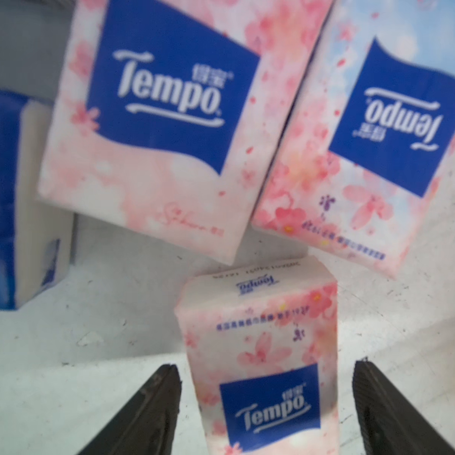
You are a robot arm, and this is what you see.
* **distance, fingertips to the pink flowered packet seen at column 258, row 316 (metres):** 0.039
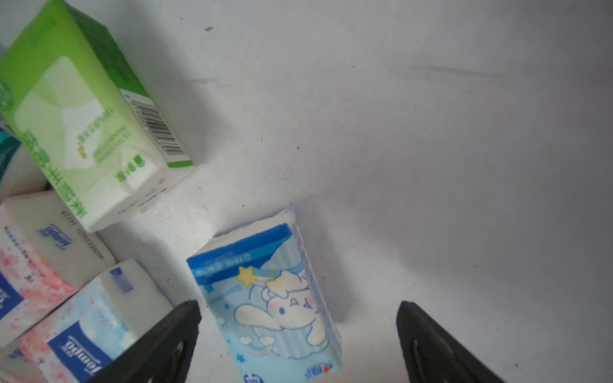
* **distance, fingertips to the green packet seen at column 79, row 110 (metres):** 0.119
